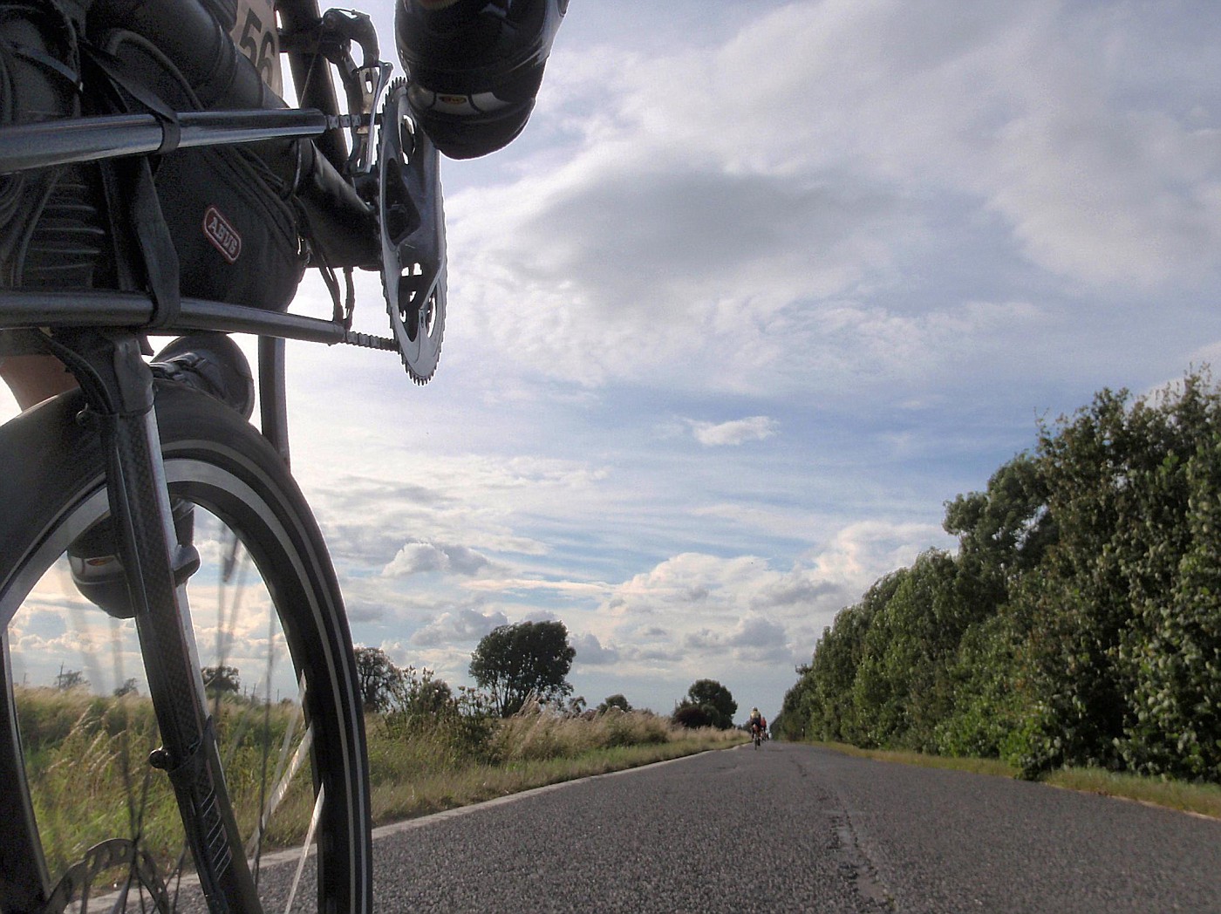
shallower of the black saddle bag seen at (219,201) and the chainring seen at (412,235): The black saddle bag
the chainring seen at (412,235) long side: 9 in
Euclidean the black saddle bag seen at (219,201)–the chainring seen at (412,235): 9 in
